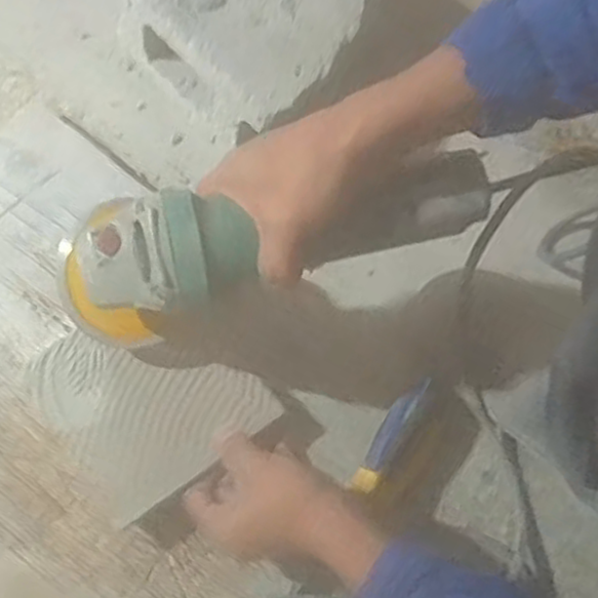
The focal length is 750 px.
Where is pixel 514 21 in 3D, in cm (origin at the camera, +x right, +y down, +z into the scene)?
(9.9, -13.2, 39.1)

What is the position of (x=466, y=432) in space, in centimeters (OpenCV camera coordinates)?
(13.3, 11.2, 64.7)

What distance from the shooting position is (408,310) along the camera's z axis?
64.5 cm

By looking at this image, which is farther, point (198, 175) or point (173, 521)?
point (198, 175)

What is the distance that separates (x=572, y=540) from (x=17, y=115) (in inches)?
22.30

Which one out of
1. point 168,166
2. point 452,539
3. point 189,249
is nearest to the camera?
point 189,249

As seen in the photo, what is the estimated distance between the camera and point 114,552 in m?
0.522

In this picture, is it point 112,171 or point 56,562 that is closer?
point 56,562

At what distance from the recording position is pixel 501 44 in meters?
0.392

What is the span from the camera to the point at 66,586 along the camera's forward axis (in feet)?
1.661

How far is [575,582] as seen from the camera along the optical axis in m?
0.597

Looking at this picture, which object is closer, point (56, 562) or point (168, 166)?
point (56, 562)

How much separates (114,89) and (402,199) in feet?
1.095

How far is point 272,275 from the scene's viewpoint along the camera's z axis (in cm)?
45.2

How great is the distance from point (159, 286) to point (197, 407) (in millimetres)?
135

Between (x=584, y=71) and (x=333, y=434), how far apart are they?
0.311 meters

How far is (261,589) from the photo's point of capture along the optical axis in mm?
533

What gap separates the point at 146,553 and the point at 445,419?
0.899ft

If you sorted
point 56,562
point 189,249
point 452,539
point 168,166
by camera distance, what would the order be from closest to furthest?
1. point 189,249
2. point 56,562
3. point 452,539
4. point 168,166

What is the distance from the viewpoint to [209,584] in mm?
529

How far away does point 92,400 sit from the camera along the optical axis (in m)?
0.541

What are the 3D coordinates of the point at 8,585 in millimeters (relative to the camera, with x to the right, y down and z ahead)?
(-207, 205, 499)

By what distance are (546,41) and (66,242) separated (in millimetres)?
383
